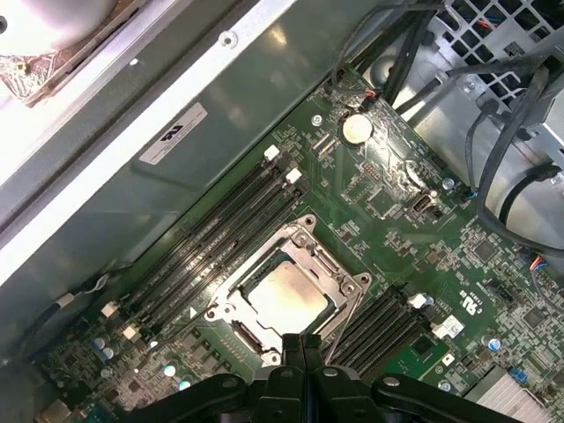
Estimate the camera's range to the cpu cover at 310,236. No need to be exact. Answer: 0.24 m
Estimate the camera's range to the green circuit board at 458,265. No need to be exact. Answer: 0.24 m
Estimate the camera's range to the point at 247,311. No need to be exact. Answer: 0.23 m
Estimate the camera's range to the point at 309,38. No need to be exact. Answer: 0.16 m
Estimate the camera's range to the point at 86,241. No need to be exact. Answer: 0.16 m
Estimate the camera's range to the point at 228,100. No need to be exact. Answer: 0.15 m
